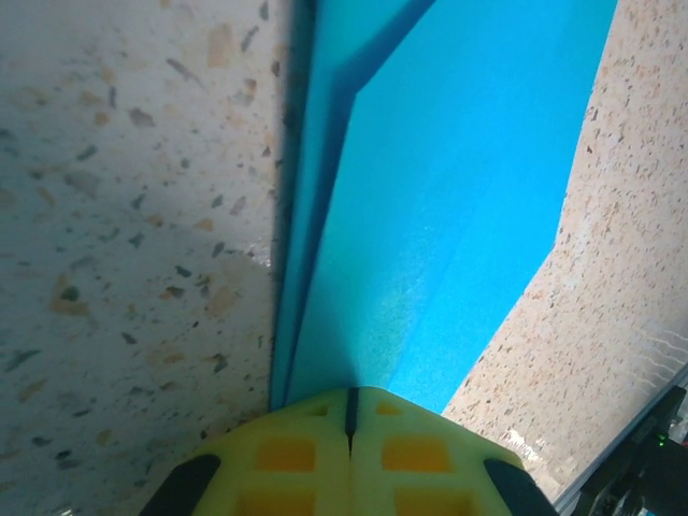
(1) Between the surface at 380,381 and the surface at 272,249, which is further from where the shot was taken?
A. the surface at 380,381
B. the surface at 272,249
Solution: A
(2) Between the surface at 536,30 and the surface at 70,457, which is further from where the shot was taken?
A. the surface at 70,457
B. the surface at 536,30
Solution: B
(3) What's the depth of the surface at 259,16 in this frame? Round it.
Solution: 5 centimetres.
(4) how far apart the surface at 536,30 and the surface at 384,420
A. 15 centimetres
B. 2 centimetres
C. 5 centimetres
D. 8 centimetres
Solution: D
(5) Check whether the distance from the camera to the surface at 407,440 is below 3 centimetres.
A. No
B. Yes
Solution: A
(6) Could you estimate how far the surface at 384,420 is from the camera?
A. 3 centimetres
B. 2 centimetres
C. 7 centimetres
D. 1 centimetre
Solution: C
